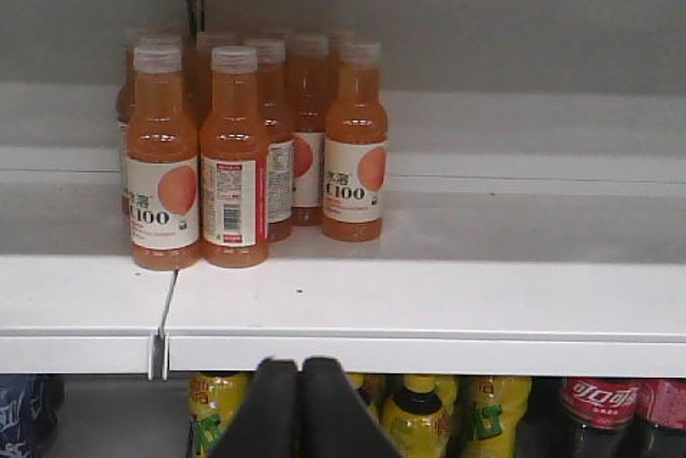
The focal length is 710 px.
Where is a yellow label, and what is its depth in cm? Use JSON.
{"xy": [494, 399], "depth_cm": 75.9}
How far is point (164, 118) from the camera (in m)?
0.611
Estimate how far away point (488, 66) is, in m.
0.831
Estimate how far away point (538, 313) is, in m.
0.605
